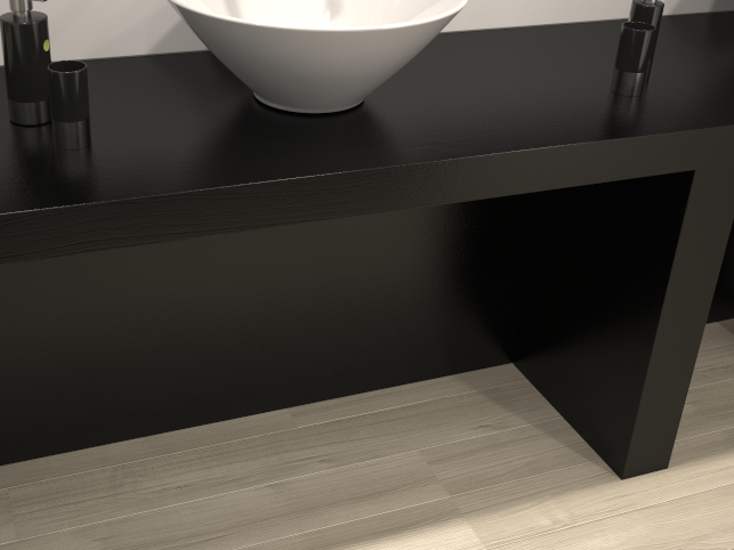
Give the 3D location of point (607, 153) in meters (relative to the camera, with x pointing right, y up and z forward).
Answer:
(0.43, 0.22, 1.83)

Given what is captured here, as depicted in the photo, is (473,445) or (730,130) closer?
(730,130)

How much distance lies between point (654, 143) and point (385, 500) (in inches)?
36.8

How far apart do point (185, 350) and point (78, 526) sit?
43 cm

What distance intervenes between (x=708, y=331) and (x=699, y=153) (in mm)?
1100

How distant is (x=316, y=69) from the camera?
1.67m

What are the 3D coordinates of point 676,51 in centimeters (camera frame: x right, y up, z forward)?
(70, 50, 230)

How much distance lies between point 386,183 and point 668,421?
100cm

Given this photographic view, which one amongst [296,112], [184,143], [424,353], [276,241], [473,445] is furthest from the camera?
[424,353]

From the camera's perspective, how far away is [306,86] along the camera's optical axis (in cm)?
173

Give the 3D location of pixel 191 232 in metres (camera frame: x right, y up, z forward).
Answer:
(-0.27, 0.07, 1.56)

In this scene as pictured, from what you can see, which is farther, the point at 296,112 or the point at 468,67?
the point at 468,67

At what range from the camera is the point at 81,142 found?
5.34ft

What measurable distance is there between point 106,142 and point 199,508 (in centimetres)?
86

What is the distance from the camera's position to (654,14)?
2032 mm

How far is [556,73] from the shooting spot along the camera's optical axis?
212 cm

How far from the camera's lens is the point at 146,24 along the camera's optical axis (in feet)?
6.68

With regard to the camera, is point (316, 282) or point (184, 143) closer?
point (184, 143)

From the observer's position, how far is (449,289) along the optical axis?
2476mm

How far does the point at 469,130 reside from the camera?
1.81 metres

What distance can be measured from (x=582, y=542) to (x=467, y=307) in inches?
25.1

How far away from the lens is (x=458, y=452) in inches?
93.0

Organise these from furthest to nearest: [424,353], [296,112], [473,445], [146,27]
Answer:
[424,353]
[473,445]
[146,27]
[296,112]
